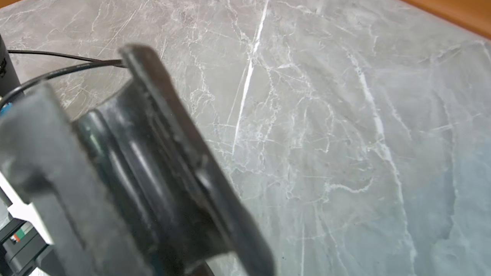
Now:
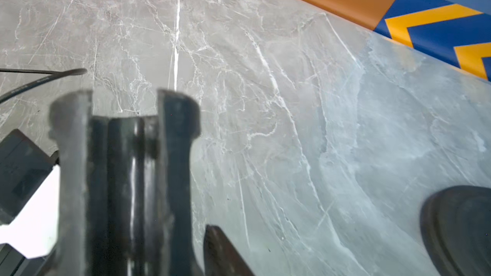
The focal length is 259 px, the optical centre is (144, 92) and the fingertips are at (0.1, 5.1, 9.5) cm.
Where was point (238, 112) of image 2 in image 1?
[318, 152]
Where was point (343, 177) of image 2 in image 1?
out of view
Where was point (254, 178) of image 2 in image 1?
[325, 242]
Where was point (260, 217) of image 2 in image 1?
out of view
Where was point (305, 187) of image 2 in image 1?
out of view
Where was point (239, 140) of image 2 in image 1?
[313, 187]
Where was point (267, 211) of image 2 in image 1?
out of view
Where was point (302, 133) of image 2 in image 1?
[410, 203]
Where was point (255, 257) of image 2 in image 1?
out of view
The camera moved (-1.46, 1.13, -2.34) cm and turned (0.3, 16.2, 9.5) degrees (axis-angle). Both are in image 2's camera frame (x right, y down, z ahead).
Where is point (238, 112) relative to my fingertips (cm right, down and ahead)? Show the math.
Match in image 1: (318, 152)
Lens distortion: small, but non-square pixels can throw off triangulation
Estimated depth ≈ 31.3 cm
Right of the camera ≈ 11.3 cm
Down from the camera ≈ 2.2 cm
From the fingertips = (right, down, depth) - fingertips = (11.3, 2.2, 31.3) - (0.1, 5.1, 9.5) = (11.2, -2.9, 21.8) cm
Would the fingertips close on that exact spot? no
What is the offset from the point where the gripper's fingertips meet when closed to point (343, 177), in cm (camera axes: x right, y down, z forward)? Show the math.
Match in image 1: out of view, so can't triangulate
Estimated depth ≈ 25.9 cm
Right of the camera ≈ 20.0 cm
Down from the camera ≈ 7.9 cm
From the fingertips = (right, down, depth) - fingertips = (20.0, 7.9, 25.9) - (0.1, 5.1, 9.5) = (19.9, 2.8, 16.4) cm
Would the fingertips close on that exact spot? no
